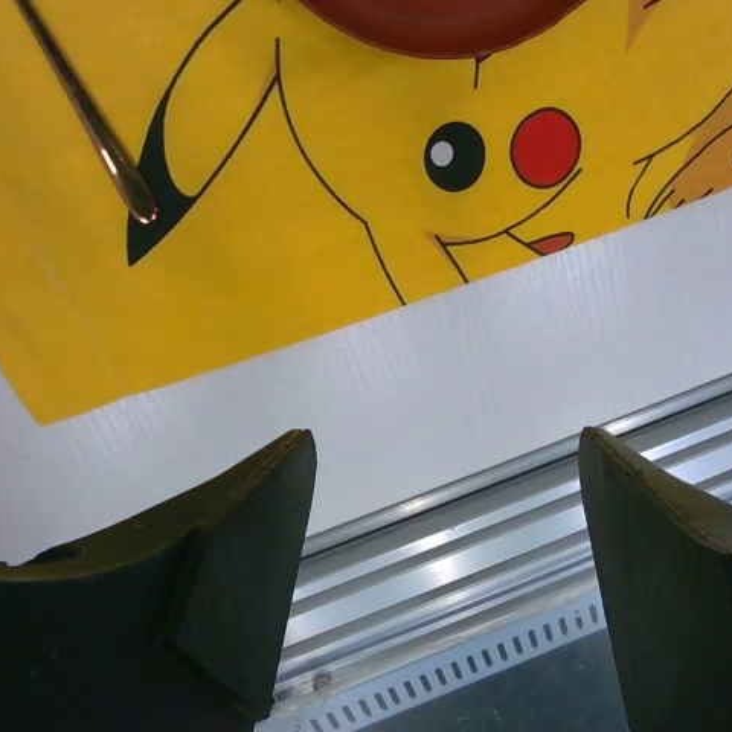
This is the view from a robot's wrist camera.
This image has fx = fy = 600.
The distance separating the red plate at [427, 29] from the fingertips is eighteen centimetres.
